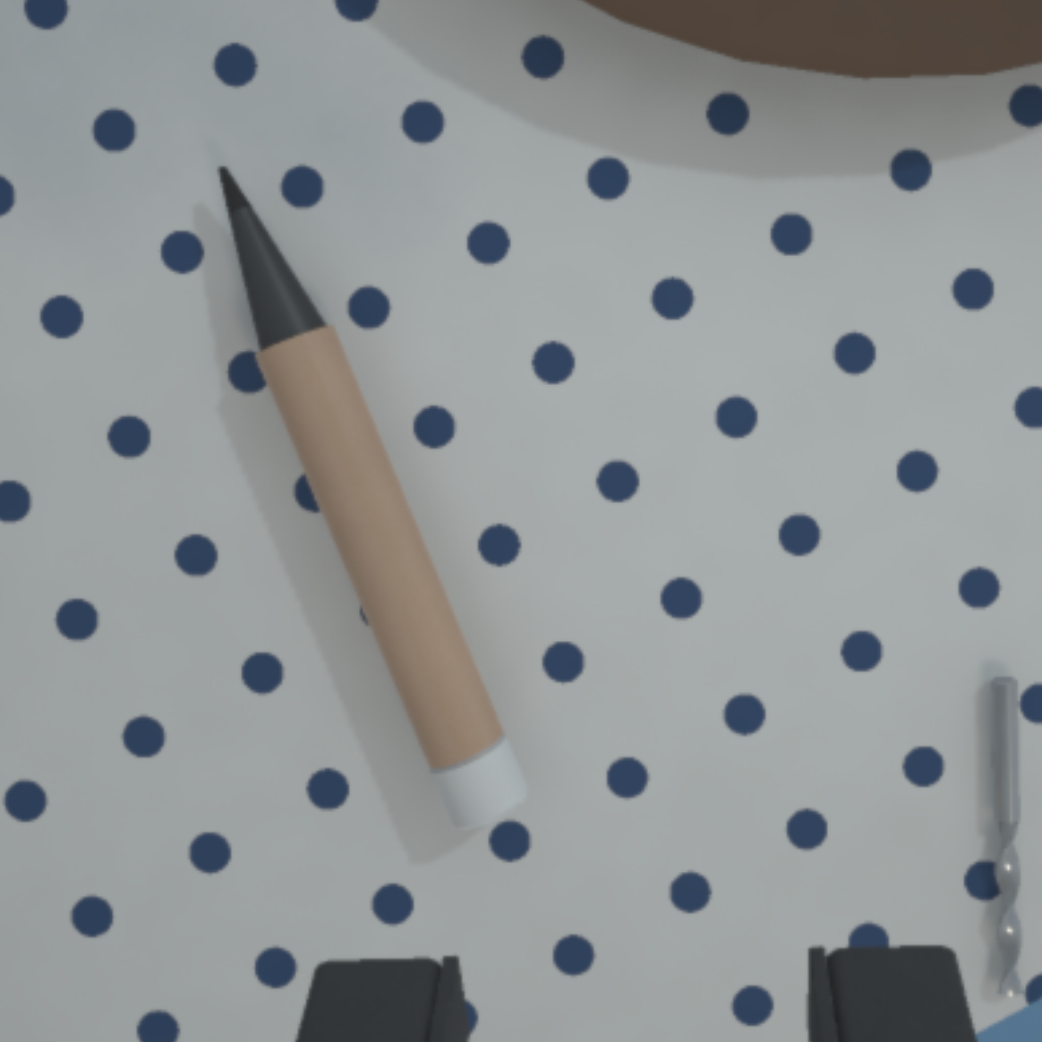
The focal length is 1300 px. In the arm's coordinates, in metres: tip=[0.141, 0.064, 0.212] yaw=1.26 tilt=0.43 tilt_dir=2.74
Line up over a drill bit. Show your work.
Drill bit: at (1008, 823)
Spot straight below the gripper: (627, 674)
Error right in the image ~ 0.071 m
Error up in the image ~ -0.030 m
Image right, in the arm's axes = (cos(yaw), sin(yaw)) = (cos(1.26), sin(1.26)) = (0.306, 0.952)
Image up, in the arm's axes = (-sin(yaw), cos(yaw)) = (-0.952, 0.306)
Move = error right * image right + error up * image up = 0.071 * (0.306, 0.952) + (-0.030) * (-0.952, 0.306) = (0.050, 0.058) m
Goal = tip + move = (0.141, 0.064) + (0.050, 0.058) = (0.191, 0.122) m
Distance to move = sqrt(0.050**2 + 0.058**2) = 0.077 m
Lined up before the move (within 0.02 m)? 0.077 >= 0.02, so no
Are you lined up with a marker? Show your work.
Marker: at (374, 533)
Spot straight below the gripper: (627, 674)
Error right in the image ~ -0.044 m
Error up in the image ~ 0.031 m
Image right, in the arm's axes = (cos(yaw), sin(yaw)) = (cos(1.26), sin(1.26)) = (0.306, 0.952)
Image up, in the arm's axes = (-sin(yaw), cos(yaw)) = (-0.952, 0.306)
Move = error right * image right + error up * image up = -0.044 * (0.306, 0.952) + 0.031 * (-0.952, 0.306) = (-0.043, -0.032) m
Goal = tip + move = (0.141, 0.064) + (-0.043, -0.032) = (0.098, 0.032) m
Distance to move = sqrt((-0.043)**2 + (-0.032)**2) = 0.054 m
Lined up (within 0.02 m)? 0.054 >= 0.02, so no
